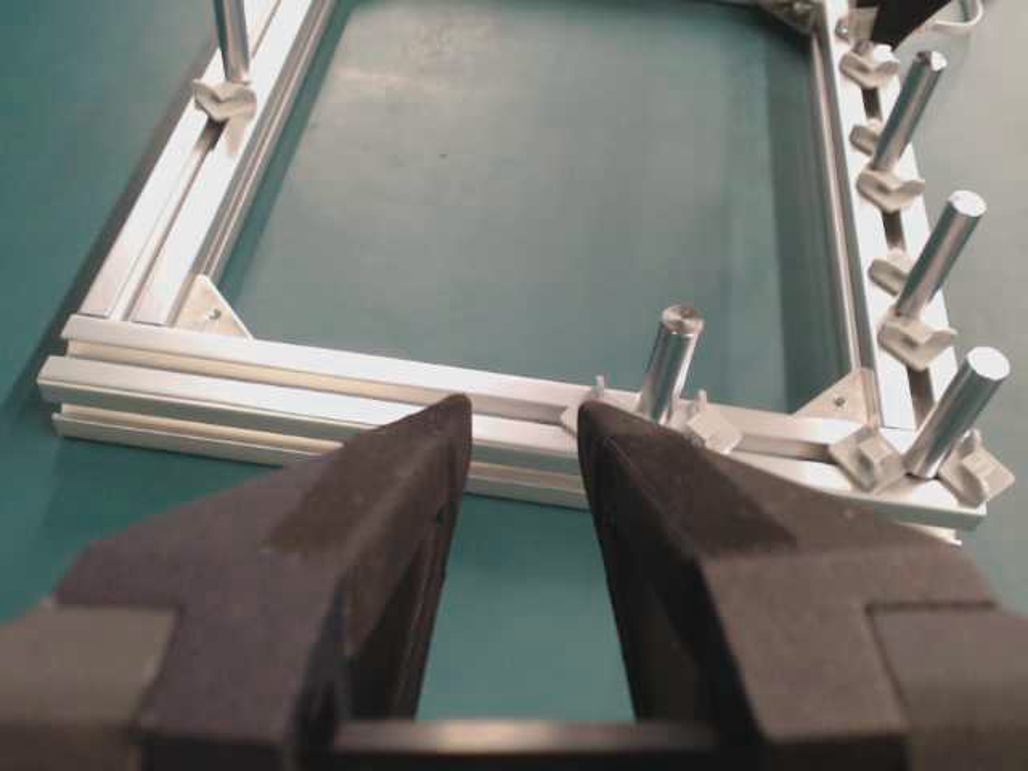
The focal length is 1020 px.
The breadth of the metal post at (983, 370) is about 0.012m.
